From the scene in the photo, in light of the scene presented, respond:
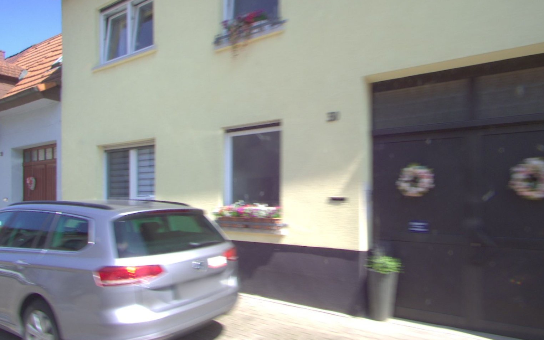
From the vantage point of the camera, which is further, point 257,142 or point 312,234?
point 257,142

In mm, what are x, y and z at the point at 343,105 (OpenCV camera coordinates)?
(958, -820, 4630)

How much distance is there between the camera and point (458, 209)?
3941mm

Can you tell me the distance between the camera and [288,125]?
16.9ft

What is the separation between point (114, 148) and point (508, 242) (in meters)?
7.45

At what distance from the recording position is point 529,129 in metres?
3.59

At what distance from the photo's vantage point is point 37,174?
33.8ft

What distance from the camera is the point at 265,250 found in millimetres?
5174

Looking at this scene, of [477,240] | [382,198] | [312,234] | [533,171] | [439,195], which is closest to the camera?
[533,171]

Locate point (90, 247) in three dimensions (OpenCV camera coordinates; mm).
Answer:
(-1515, 633, 3022)

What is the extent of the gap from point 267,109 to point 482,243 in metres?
3.36

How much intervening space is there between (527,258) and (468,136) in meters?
1.43

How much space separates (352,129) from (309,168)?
786 mm

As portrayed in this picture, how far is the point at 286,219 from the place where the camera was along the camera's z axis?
504 cm

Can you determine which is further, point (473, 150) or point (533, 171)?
point (473, 150)

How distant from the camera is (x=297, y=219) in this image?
495 centimetres

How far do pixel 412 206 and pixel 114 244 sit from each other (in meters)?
3.32

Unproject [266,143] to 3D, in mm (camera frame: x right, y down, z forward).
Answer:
(-93, -518, 7289)

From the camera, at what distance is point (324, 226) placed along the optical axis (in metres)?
4.69

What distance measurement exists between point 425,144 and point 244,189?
349cm

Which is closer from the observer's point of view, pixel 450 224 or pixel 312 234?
pixel 450 224

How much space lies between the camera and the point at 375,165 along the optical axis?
4.54 meters

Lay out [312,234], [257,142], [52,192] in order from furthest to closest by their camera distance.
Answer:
[52,192] > [257,142] > [312,234]
